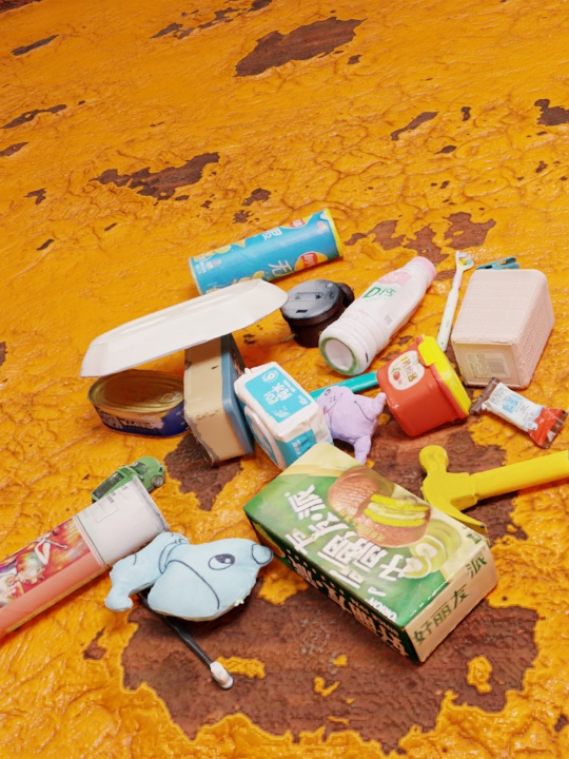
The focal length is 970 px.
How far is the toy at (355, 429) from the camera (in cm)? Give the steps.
Edge pixels: (359, 394), (360, 462)
Actual span across the view ≈ 7.5 cm
Span in the image = √((360 - 359)² + (462 - 394)²) = 68 px
Depth = focal length · actual span / span in the image = 970 · 7.5 / 68 = 107.0 cm
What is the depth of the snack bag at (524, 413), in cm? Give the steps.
Edge pixels: (480, 393), (559, 431)
Actual span across the view ≈ 9.3 cm
Span in the image = √((559 - 480)² + (431 - 393)²) = 88 px
Depth = focal length · actual span / span in the image = 970 · 9.3 / 88 = 102.5 cm
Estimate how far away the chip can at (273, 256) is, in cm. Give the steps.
Edge pixels: (195, 283), (336, 231)
Actual span across the view ≈ 21.3 cm
Span in the image = √((336 - 195)² + (283 - 231)²) = 150 px
Depth = focal length · actual span / span in the image = 970 · 21.3 / 150 = 137.7 cm
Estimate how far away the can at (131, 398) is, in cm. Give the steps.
Edge pixels: (88, 396), (184, 402)
Actual span across the view ≈ 11.9 cm
Span in the image = √((184 - 88)² + (402 - 396)²) = 96 px
Depth = focal length · actual span / span in the image = 970 · 11.9 / 96 = 120.2 cm
